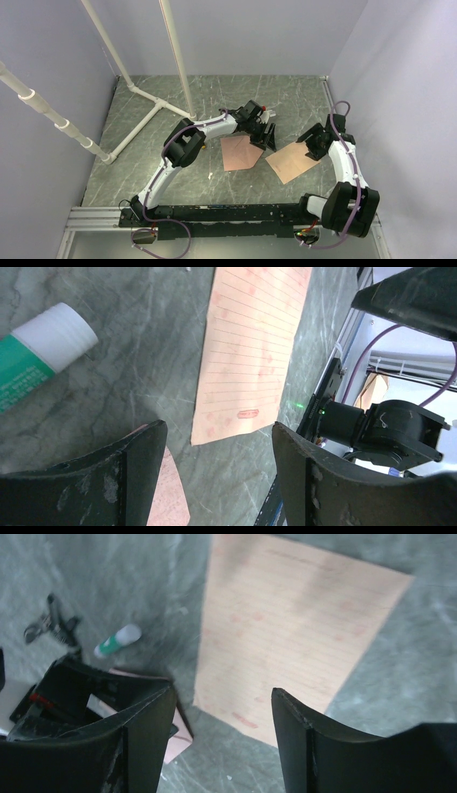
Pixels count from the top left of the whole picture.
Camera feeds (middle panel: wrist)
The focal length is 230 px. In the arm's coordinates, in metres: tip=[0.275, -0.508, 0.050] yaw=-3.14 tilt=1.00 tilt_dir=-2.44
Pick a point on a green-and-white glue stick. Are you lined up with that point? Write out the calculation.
Green-and-white glue stick: at (37, 352)
Where the gripper would land, going straight down: (184, 412)
Gap right in the image: about -0.082 m
Gap up in the image: about 0.052 m
Image right, in the arm's axes = (cos(yaw), sin(yaw)) = (cos(-3.14), sin(-3.14)) = (-1.000, -0.002)
Image up, in the arm's axes = (-sin(yaw), cos(yaw)) = (0.002, -1.000)
Move = gap right * image right + gap up * image up = -0.082 * (-1.000, -0.002) + 0.052 * (0.002, -1.000) = (0.082, -0.052) m
New position = tip + move = (0.275, -0.508) + (0.082, -0.052) = (0.357, -0.560) m
Distance to move = sqrt(0.082^2 + (-0.052)^2) = 0.097 m
Lined up (within 0.02 m)? 0.097 >= 0.02, so no
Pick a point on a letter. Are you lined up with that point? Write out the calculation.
Letter: at (254, 348)
Where the gripper would land, going straight down: (184, 412)
Gap right in the image: about 0.080 m
Gap up in the image: about 0.041 m
Image right, in the arm's axes = (cos(yaw), sin(yaw)) = (cos(-3.14), sin(-3.14)) = (-1.000, -0.002)
Image up, in the arm's axes = (-sin(yaw), cos(yaw)) = (0.002, -1.000)
Move = gap right * image right + gap up * image up = 0.080 * (-1.000, -0.002) + 0.041 * (0.002, -1.000) = (-0.080, -0.041) m
New position = tip + move = (0.275, -0.508) + (-0.080, -0.041) = (0.195, -0.549) m
Distance to move = sqrt((-0.080)^2 + (-0.041)^2) = 0.090 m
Lined up (within 0.02 m)? 0.090 >= 0.02, so no
